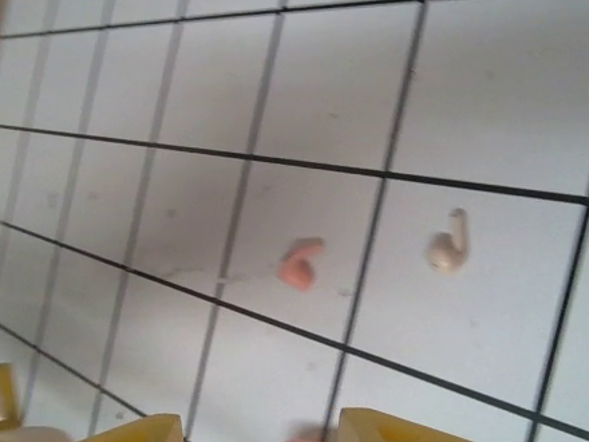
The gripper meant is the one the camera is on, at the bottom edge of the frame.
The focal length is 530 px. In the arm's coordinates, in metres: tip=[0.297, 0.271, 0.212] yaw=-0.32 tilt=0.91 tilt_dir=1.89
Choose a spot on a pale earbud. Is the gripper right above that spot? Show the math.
Pale earbud: at (449, 245)
Where the gripper would land: (516, 387)
Gap right in the image ≈ -0.023 m
Gap up in the image ≈ 0.070 m
Image right, in the arm's axes = (cos(yaw), sin(yaw)) = (cos(-0.32), sin(-0.32)) = (0.949, -0.315)
Image up, in the arm's axes = (-sin(yaw), cos(yaw)) = (0.315, 0.949)
Move = gap right · image right + gap up · image up = -0.023 · (0.949, -0.315) + 0.070 · (0.315, 0.949) = (0.000, 0.074) m
Goal = tip + move = (0.297, 0.271) + (0.000, 0.074) = (0.297, 0.345) m
Distance to move = √(0.000² + 0.074²) = 0.074 m
Lined up (within 0.02 m)? 0.074 ≥ 0.02, so no
